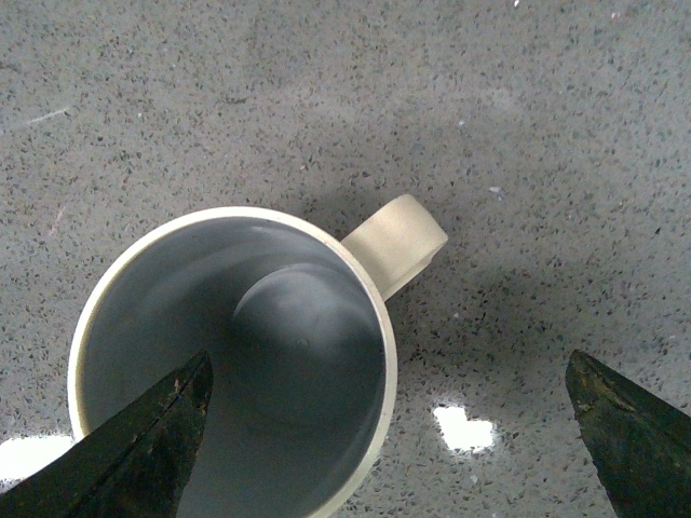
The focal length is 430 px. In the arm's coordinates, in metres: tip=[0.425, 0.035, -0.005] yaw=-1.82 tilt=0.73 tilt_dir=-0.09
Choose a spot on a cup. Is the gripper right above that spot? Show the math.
Cup: at (248, 285)
Going straight down, the gripper lands at: (379, 360)
Offset right in the picture ≈ -0.065 m
Offset up in the picture ≈ 0.031 m
Picture right, in the arm's axes = (cos(yaw), sin(yaw)) = (cos(-1.82), sin(-1.82)) = (-0.247, -0.969)
Picture up, in the arm's axes = (-sin(yaw), cos(yaw)) = (0.969, -0.247)
Move = offset right · picture right + offset up · picture up = -0.065 · (-0.247, -0.969) + 0.031 · (0.969, -0.247) = (0.046, 0.055) m
Goal = tip + move = (0.425, 0.035) + (0.046, 0.055) = (0.471, 0.090) m
Distance to move = √(0.046² + 0.055²) = 0.072 m
Lined up (within 0.02 m)? 0.072 ≥ 0.02, so no
